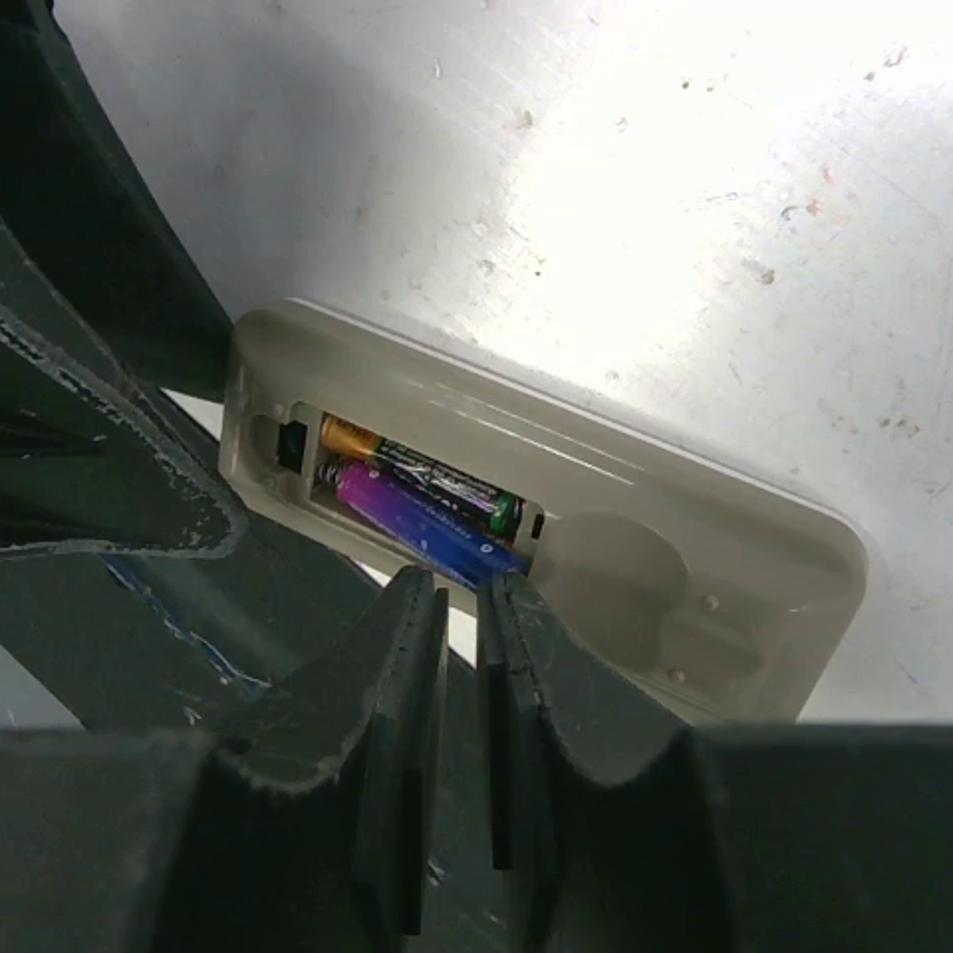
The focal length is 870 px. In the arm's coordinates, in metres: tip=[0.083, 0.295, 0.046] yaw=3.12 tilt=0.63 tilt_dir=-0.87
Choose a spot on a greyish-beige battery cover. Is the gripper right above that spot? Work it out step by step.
Greyish-beige battery cover: pixel (701, 574)
Going straight down, the gripper lands at: (497, 540)
Error right in the picture ≈ 0.038 m
Error up in the picture ≈ 0.002 m
Picture right, in the arm's axes = (cos(yaw), sin(yaw)) = (cos(3.12), sin(3.12)) = (-1.000, 0.022)
Picture up, in the arm's axes = (-sin(yaw), cos(yaw)) = (-0.022, -1.000)
Move = error right × picture right + error up × picture up = 0.038 × (-1.000, 0.022) + 0.002 × (-0.022, -1.000) = (-0.038, -0.001) m
Goal = tip + move = (0.083, 0.295) + (-0.038, -0.001) = (0.045, 0.294) m
Length of the move = √((-0.038)² + (-0.001)²) = 0.038 m
Lined up (within 0.02 m)? 0.038 ≥ 0.02, so no
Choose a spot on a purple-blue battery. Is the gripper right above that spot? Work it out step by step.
Purple-blue battery: pixel (455, 546)
Going straight down, the gripper lands at: (497, 540)
Error right in the picture ≈ -0.008 m
Error up in the picture ≈ -0.002 m
Picture right, in the arm's axes = (cos(yaw), sin(yaw)) = (cos(3.12), sin(3.12)) = (-1.000, 0.022)
Picture up, in the arm's axes = (-sin(yaw), cos(yaw)) = (-0.022, -1.000)
Move = error right × picture right + error up × picture up = -0.008 × (-1.000, 0.022) + (-0.002) × (-0.022, -1.000) = (0.008, 0.002) m
Goal = tip + move = (0.083, 0.295) + (0.008, 0.002) = (0.091, 0.297) m
Length of the move = √(0.008² + 0.002²) = 0.008 m
Lined up (within 0.02 m)? 0.008 < 0.02, so yes
